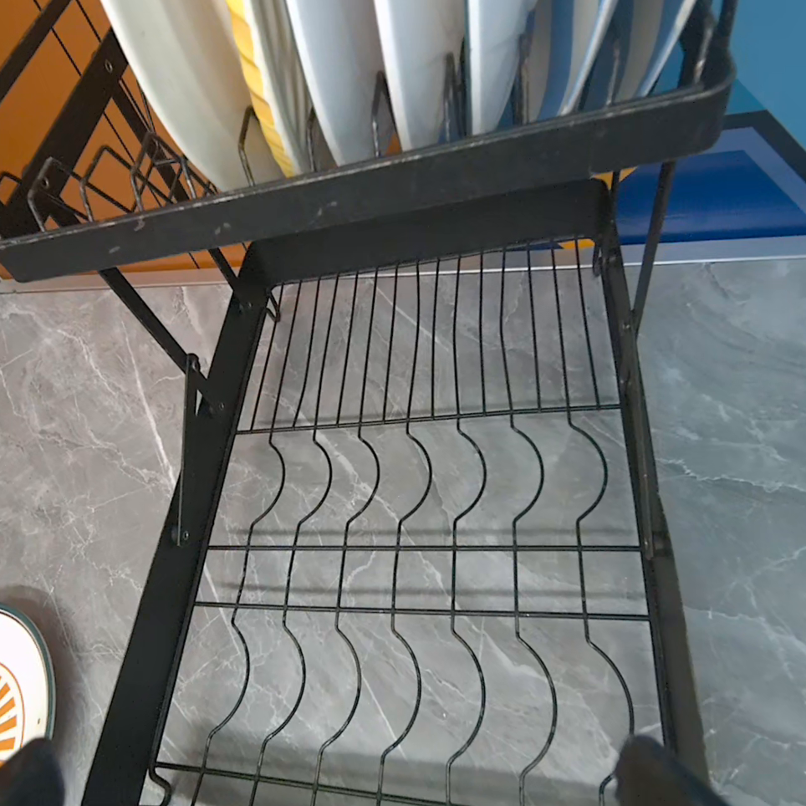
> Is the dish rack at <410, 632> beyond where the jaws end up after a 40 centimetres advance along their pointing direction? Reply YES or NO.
NO
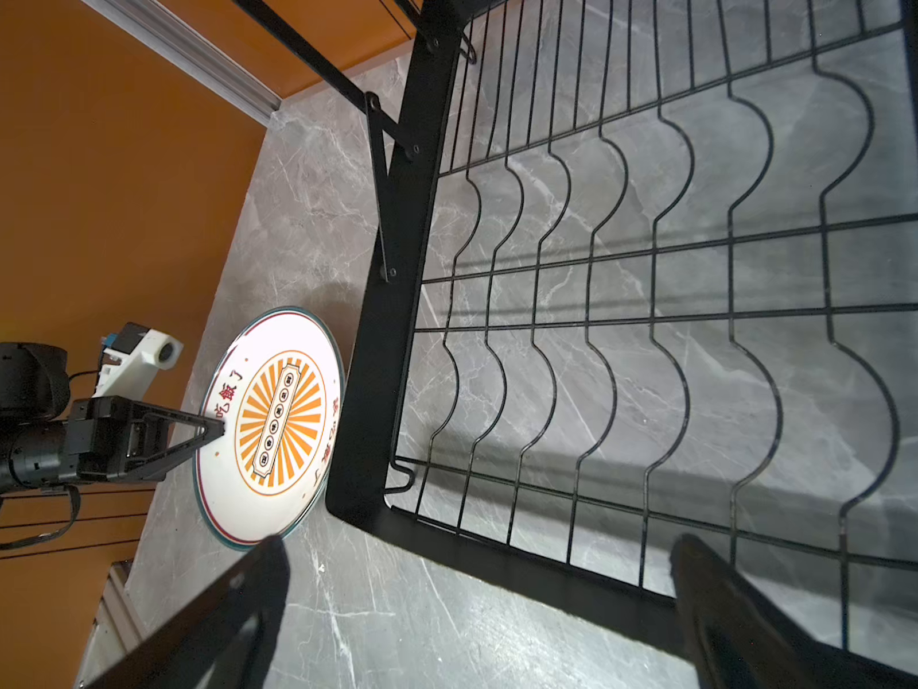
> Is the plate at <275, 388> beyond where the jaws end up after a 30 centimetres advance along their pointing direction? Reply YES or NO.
NO
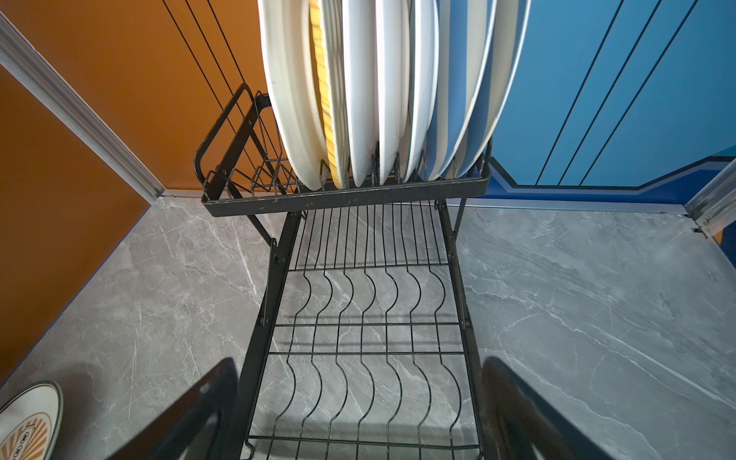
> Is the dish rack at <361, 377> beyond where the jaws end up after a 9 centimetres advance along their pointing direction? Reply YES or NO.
YES
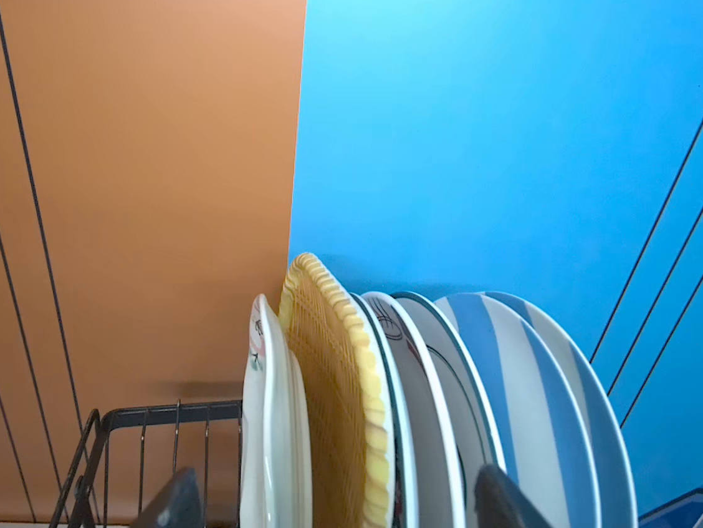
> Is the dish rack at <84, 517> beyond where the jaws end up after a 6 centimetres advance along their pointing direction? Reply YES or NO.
YES
